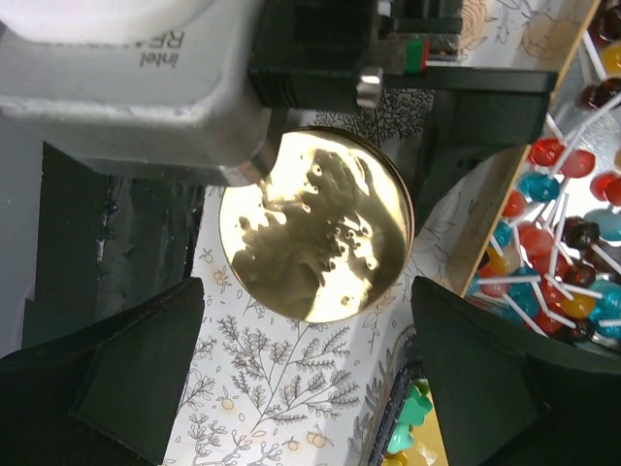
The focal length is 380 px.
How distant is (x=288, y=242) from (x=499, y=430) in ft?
0.336

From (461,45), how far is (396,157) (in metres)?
0.063

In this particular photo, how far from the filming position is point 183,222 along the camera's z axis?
0.250m

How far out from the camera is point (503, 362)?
0.257 feet

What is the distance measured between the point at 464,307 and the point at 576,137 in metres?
0.120

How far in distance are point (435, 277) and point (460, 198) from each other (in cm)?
4.6

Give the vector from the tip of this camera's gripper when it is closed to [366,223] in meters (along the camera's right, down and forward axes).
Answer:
(0.023, -0.025, 0.002)

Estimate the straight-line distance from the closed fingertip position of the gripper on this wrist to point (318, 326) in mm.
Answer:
101

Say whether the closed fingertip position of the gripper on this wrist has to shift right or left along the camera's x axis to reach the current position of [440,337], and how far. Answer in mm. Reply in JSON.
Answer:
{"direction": "right", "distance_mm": 41}

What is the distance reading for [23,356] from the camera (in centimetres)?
7.4

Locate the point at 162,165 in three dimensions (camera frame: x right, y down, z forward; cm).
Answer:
(-2.5, -1.2, 6.5)

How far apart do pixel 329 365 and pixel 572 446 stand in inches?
7.70

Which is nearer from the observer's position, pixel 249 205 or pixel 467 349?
pixel 467 349

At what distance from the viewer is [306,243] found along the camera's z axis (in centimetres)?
15.9

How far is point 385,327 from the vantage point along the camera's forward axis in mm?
233

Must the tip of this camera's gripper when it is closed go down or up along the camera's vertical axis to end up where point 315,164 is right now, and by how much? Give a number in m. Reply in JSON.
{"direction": "up", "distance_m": 0.048}

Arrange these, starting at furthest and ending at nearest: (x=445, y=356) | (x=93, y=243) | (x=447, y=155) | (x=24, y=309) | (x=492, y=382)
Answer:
(x=24, y=309) > (x=93, y=243) > (x=447, y=155) > (x=445, y=356) > (x=492, y=382)

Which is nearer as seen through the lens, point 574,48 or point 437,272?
point 574,48

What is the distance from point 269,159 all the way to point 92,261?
255mm

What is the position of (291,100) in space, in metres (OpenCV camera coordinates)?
(-0.003, -0.020, 0.056)

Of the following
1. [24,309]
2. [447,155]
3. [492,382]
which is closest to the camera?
[492,382]

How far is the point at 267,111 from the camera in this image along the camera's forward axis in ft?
0.199

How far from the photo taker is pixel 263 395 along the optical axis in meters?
0.266

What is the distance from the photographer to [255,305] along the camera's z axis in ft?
0.820

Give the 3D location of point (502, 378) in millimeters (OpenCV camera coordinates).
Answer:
(40, 29, 78)

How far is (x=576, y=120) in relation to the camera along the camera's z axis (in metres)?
0.179

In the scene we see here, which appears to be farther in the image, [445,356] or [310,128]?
[310,128]
